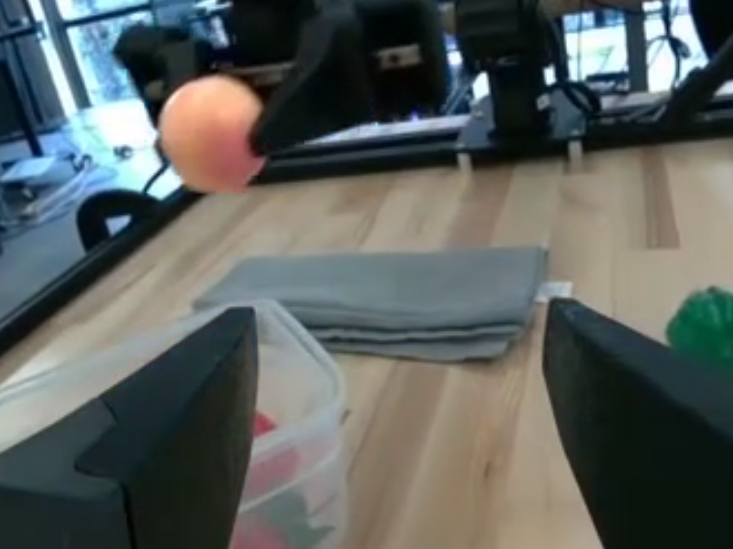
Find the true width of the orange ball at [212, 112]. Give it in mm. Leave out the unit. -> 39
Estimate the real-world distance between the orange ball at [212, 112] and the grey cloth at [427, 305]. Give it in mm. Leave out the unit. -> 215
